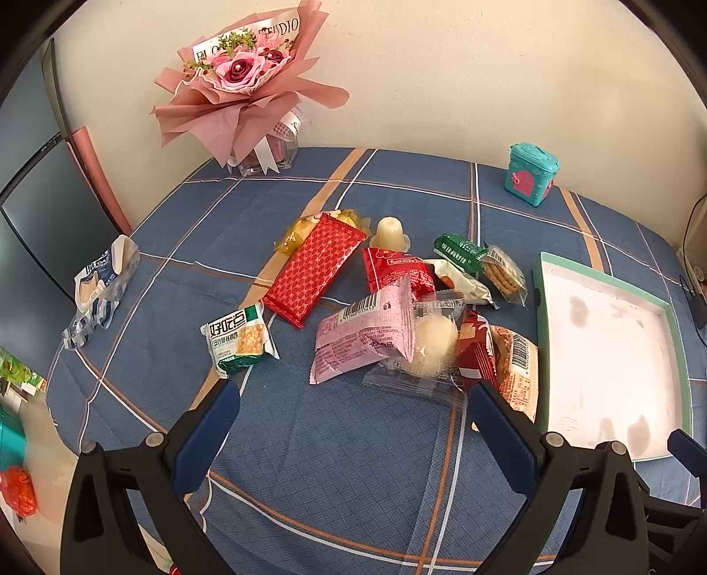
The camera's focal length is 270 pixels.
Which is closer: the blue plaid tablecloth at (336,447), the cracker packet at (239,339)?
The blue plaid tablecloth.
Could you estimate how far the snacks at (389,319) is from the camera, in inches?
About 7.4 in.
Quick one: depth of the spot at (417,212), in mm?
About 352 mm.
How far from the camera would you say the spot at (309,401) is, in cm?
About 22.3 cm.
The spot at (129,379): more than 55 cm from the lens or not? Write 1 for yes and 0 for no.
0
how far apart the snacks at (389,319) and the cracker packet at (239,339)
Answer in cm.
About 14.1 cm.
